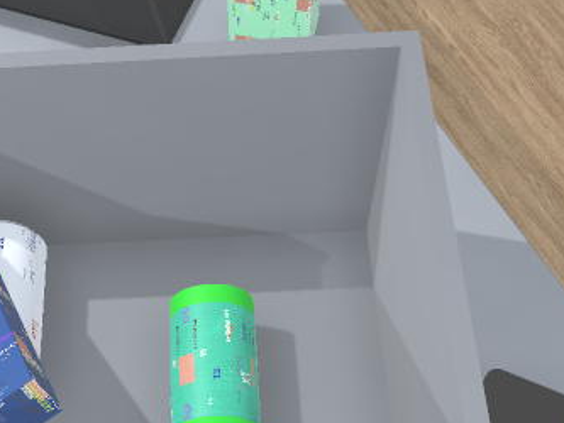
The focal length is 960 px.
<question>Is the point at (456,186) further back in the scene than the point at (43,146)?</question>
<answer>Yes.</answer>
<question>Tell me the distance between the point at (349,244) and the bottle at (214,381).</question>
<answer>The distance of the point at (349,244) from the bottle at (214,381) is about 195 mm.</answer>
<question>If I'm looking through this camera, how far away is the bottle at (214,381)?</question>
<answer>Along the camera's viewing axis, the bottle at (214,381) is 657 mm out.</answer>
